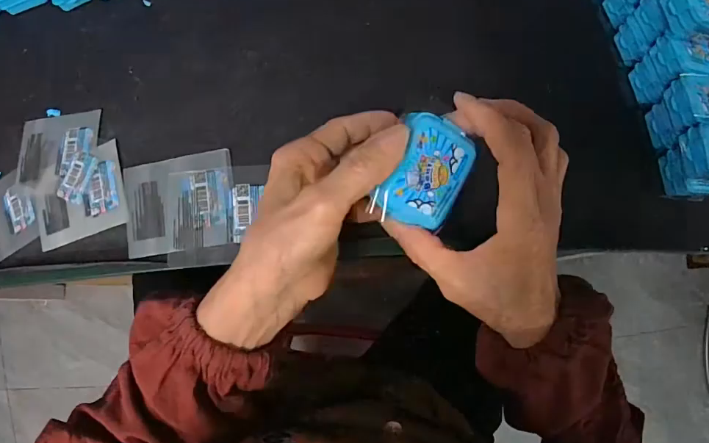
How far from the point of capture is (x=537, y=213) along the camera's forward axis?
0.672 feet

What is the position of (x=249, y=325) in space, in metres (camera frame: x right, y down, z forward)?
(-0.056, 0.055, 0.231)

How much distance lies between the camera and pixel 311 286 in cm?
23.7

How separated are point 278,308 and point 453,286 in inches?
3.71

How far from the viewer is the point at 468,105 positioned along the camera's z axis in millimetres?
208

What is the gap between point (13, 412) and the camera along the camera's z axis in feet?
2.956

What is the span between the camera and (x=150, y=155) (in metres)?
0.321

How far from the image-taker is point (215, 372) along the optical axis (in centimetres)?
23.0

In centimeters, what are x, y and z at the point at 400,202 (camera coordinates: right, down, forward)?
(2.4, -1.0, 23.7)

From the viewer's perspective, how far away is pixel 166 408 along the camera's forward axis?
0.224 metres

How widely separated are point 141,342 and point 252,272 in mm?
89

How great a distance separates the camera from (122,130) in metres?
0.325

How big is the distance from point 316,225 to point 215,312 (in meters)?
0.073

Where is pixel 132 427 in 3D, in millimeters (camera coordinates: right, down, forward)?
(-130, 121, 224)

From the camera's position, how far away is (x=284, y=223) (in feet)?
0.688

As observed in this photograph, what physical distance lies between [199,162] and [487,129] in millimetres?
213
